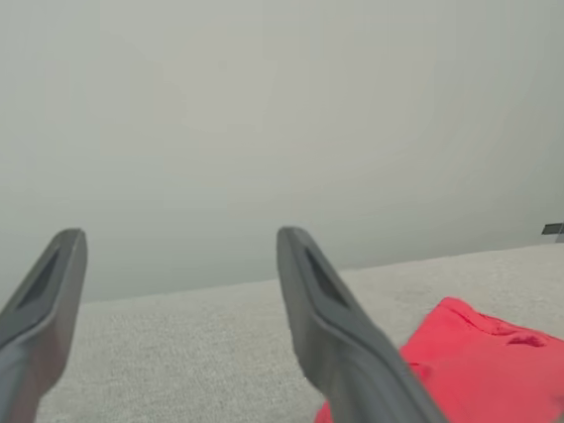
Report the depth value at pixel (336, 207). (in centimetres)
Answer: Somewhere near 73.2 centimetres.
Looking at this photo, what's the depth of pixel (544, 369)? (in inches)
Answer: It's roughly 12.9 inches from the lens.
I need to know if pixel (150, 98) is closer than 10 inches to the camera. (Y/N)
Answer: N
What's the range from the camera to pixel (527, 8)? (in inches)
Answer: I'd estimate 27.4 inches.
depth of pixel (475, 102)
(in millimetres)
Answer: Maybe 733 millimetres.
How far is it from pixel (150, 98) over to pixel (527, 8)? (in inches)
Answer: The distance is about 19.5 inches.
